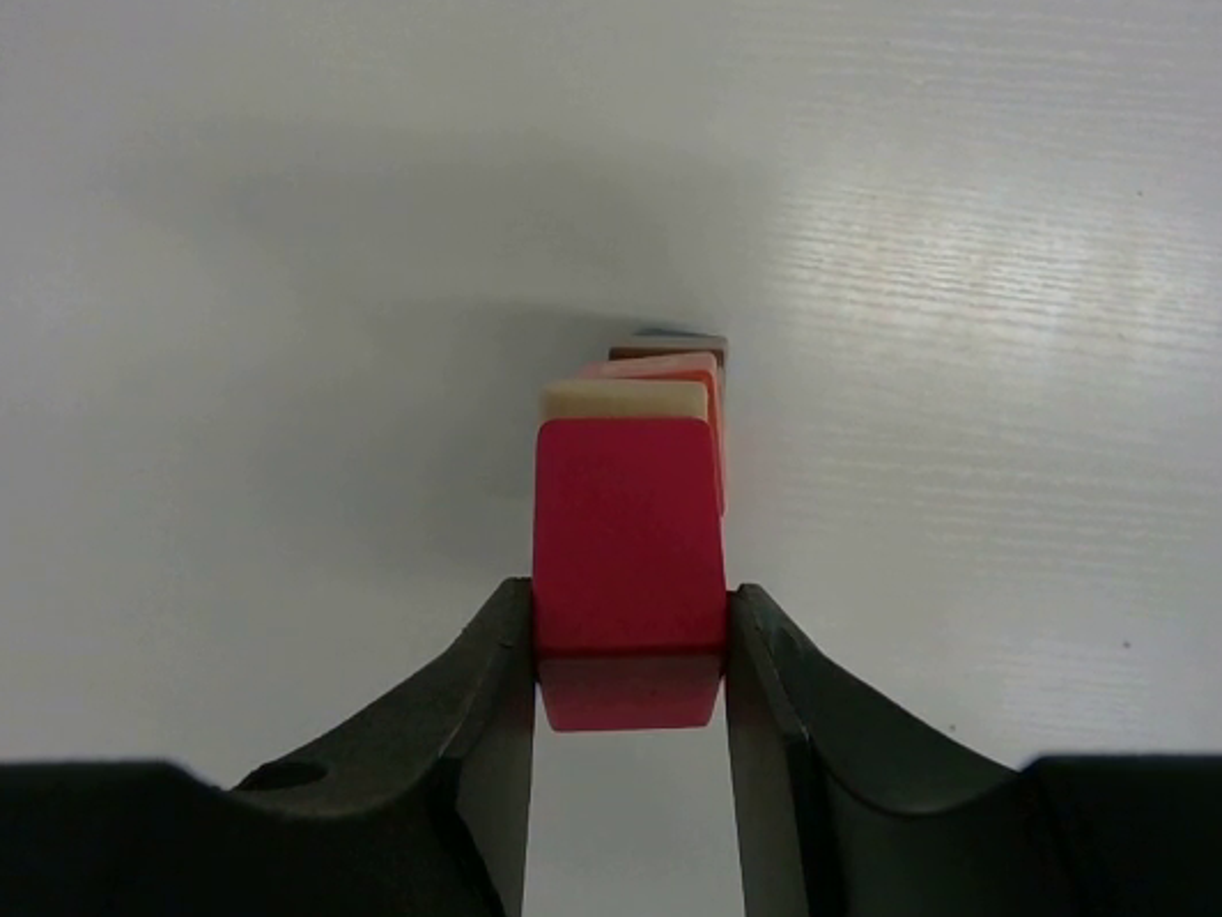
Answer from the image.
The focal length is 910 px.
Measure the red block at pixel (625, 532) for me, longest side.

0.054 m

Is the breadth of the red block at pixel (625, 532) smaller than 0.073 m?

Yes

